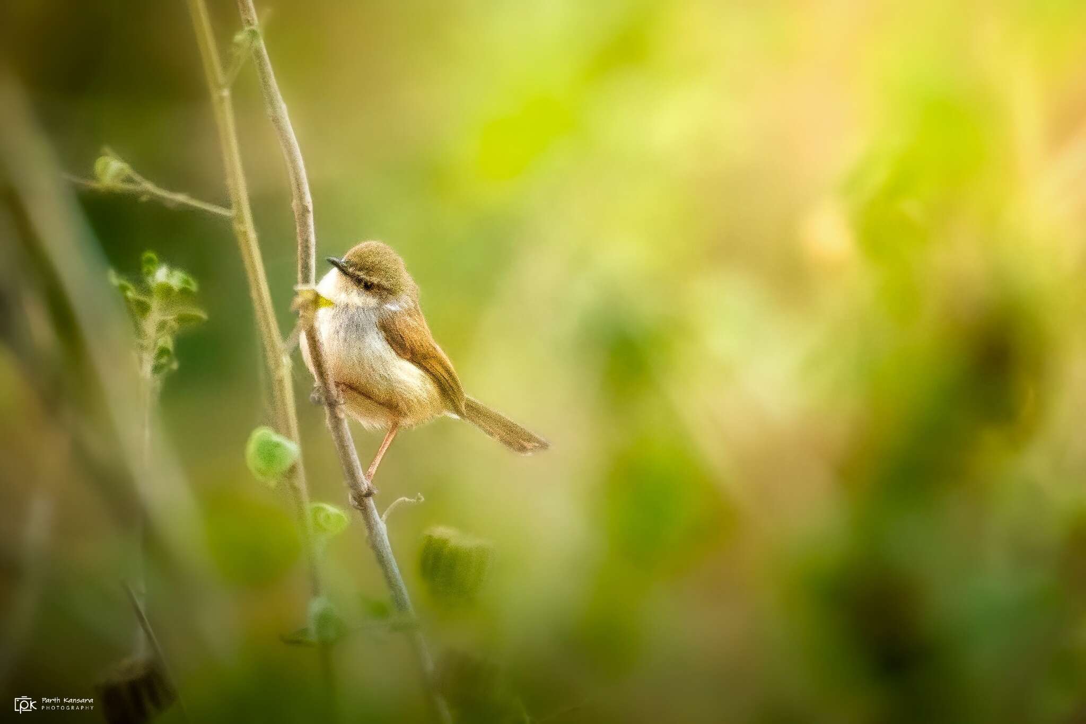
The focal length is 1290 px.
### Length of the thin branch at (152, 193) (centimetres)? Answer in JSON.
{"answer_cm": 5.7}

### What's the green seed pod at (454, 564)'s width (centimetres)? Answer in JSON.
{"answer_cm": 2.7}

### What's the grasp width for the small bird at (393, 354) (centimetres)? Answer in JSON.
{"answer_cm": 4.4}

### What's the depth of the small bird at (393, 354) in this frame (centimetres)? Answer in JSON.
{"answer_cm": 52.6}

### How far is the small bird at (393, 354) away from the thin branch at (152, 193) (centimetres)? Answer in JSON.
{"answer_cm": 12.6}

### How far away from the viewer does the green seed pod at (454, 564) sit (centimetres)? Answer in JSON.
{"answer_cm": 44.5}

